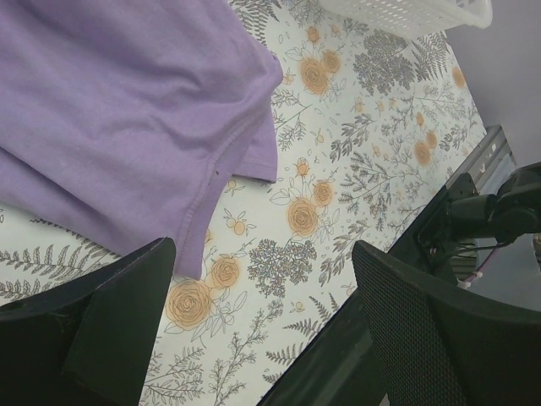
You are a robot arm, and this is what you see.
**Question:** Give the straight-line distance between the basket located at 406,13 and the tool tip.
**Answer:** 41.6 centimetres

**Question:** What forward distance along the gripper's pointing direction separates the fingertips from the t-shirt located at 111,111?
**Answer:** 11.6 centimetres

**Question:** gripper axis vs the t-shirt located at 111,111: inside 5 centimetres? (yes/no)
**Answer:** No

